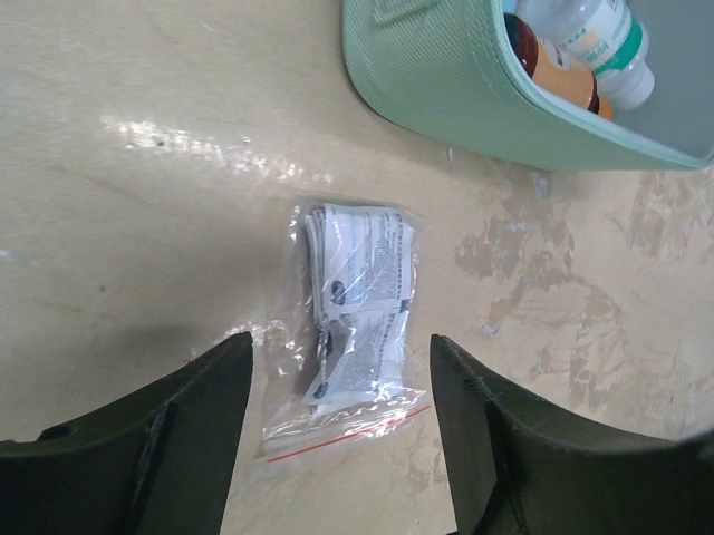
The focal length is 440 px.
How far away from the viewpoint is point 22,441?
61 millimetres

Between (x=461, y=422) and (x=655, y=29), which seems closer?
(x=461, y=422)

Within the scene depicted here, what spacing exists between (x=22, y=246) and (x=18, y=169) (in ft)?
0.08

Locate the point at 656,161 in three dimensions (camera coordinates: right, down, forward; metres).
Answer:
(0.145, -0.055, 0.214)

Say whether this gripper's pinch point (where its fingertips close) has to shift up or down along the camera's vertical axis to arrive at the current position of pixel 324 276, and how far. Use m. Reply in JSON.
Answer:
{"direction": "up", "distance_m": 0.022}

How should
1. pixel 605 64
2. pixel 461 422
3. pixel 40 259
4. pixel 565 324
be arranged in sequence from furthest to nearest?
pixel 565 324, pixel 605 64, pixel 40 259, pixel 461 422

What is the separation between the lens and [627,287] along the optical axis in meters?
0.39

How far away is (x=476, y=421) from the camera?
0.09 metres

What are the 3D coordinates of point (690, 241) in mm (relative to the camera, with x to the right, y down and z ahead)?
(343, -31, 452)

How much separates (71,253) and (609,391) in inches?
16.71

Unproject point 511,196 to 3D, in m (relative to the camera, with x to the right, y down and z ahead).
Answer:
(0.093, -0.047, 0.273)

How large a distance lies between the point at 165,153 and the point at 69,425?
110 millimetres

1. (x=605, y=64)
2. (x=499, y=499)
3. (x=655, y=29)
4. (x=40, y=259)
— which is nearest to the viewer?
(x=499, y=499)

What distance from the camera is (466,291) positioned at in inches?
10.29

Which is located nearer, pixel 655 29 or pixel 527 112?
pixel 527 112

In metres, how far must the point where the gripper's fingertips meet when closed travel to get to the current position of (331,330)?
0.05

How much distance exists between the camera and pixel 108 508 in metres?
0.06

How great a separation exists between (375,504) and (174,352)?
14.8 centimetres

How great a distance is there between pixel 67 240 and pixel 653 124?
324mm

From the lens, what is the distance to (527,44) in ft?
0.61

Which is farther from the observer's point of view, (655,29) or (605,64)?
(655,29)

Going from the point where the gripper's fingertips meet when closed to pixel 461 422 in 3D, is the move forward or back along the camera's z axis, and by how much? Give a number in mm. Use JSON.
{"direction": "back", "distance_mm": 40}

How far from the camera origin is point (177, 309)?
167mm

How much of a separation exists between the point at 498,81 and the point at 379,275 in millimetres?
95

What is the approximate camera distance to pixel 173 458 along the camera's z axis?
0.282 feet

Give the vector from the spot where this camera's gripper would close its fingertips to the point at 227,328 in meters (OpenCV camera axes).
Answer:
(-0.048, -0.001, 0.030)

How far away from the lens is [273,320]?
19.1 cm
